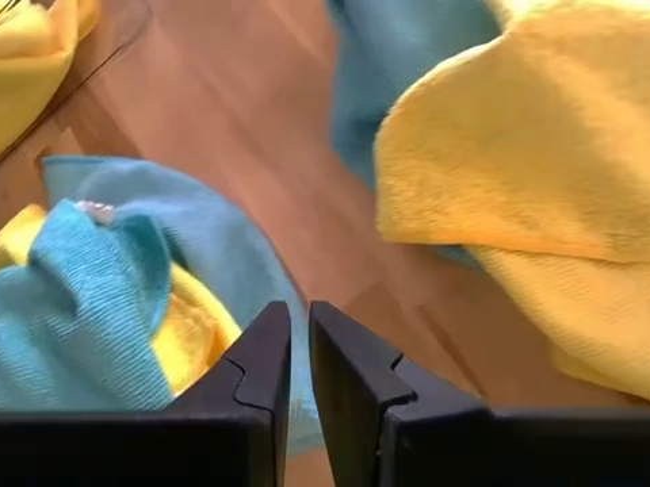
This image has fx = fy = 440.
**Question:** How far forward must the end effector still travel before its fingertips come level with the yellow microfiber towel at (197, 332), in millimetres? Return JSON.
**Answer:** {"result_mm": 92}

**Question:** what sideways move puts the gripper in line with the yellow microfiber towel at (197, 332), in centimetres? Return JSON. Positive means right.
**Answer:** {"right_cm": -4.3}

